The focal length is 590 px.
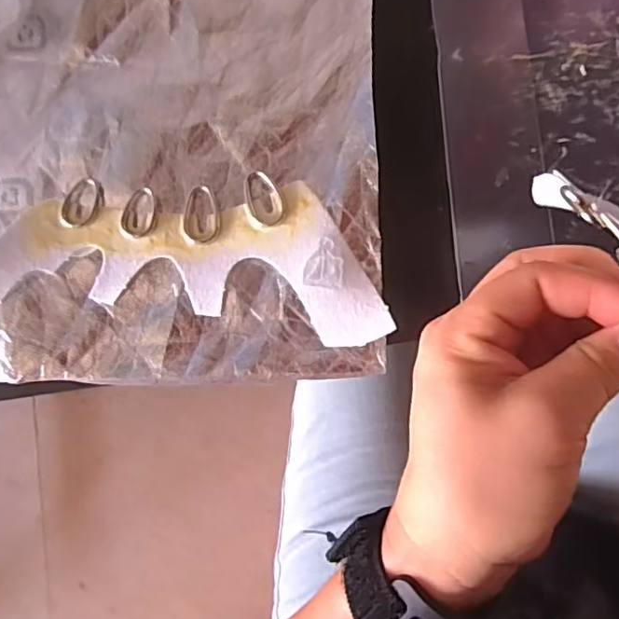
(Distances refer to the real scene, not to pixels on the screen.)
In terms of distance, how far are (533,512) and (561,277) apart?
0.076m

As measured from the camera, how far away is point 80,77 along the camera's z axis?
335 millimetres

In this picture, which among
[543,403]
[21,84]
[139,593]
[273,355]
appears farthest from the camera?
[139,593]

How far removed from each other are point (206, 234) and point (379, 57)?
0.134 meters

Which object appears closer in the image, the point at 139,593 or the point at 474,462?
the point at 474,462

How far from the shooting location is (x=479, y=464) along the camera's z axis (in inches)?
6.97

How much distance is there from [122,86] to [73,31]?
4.6cm

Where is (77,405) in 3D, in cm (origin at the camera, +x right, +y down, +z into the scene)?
(-41.8, 17.0, 108.7)

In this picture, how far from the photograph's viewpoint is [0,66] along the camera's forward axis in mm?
343

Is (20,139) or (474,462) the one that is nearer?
(474,462)

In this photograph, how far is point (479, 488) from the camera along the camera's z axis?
0.580 feet

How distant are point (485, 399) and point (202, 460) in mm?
917

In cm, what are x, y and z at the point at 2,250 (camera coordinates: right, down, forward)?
(-16.6, -3.3, 32.2)

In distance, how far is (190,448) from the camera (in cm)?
104.2

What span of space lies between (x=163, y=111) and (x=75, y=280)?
10.6 centimetres

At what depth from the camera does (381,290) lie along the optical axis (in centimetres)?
30.4

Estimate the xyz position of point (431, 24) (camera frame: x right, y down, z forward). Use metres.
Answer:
(0.064, -0.150, 0.299)

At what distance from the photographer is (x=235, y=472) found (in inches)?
40.75

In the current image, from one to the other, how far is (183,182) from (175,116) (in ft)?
0.128

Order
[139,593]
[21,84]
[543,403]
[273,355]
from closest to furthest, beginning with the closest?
[543,403] < [273,355] < [21,84] < [139,593]

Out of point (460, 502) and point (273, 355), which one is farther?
point (273, 355)

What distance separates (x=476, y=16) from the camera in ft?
1.007

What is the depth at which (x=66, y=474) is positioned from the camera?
107.3 cm
